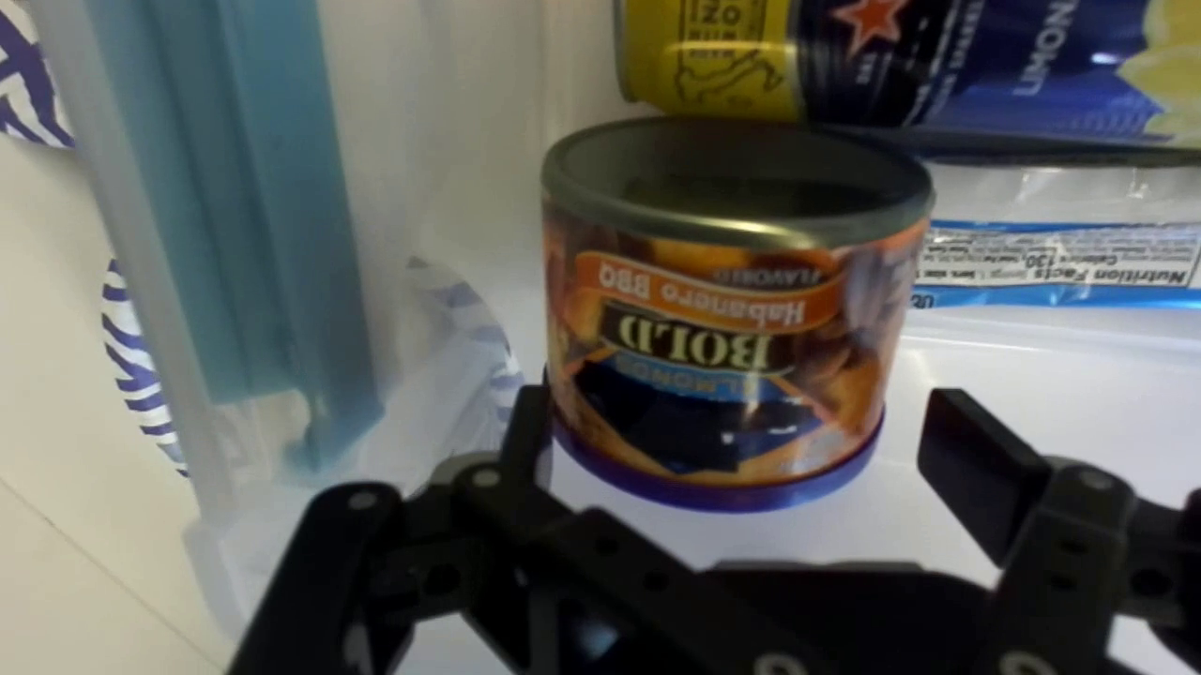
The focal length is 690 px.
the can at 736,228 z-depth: 11.1 centimetres
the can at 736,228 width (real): 6.9 centimetres
